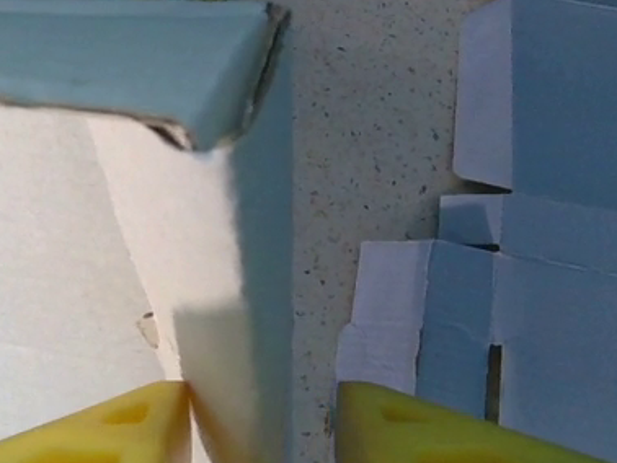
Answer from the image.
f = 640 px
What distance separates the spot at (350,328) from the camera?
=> It's roughly 290 millimeters from the lens.
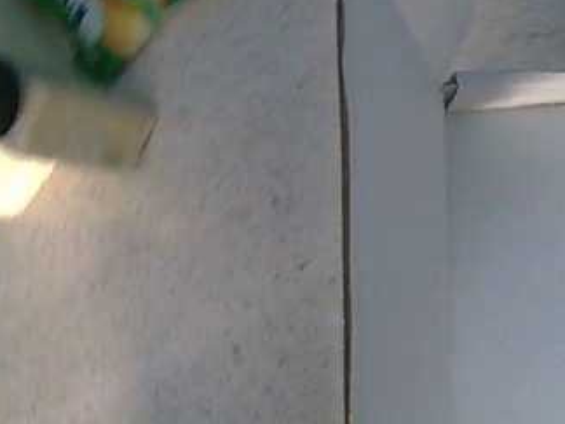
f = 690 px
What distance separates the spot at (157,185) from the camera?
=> It's roughly 416 millimeters from the lens.
